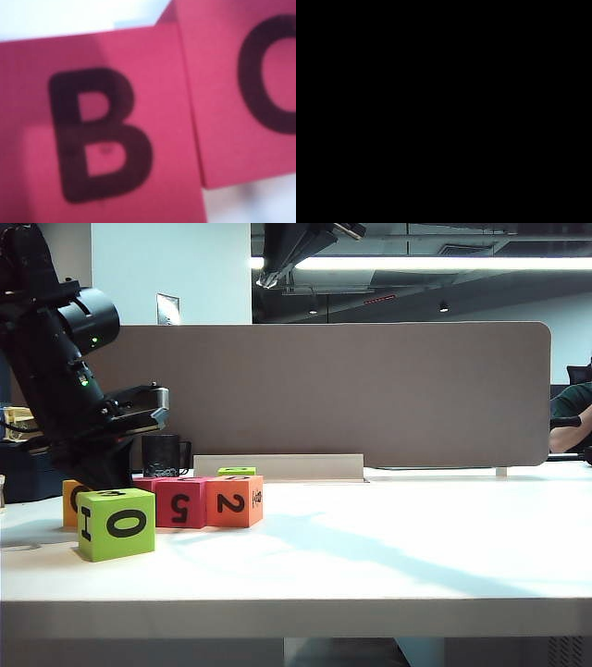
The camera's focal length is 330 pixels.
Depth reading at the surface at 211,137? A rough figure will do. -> 0.08 metres
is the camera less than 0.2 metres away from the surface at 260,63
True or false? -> true
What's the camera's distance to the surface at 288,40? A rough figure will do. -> 0.09 metres
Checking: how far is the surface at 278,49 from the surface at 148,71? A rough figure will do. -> 0.04 metres
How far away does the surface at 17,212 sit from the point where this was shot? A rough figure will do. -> 0.08 metres
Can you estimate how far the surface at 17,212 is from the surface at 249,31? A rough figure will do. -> 0.07 metres
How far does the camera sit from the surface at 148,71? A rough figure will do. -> 0.08 metres
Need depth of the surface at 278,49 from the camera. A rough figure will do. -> 0.09 metres
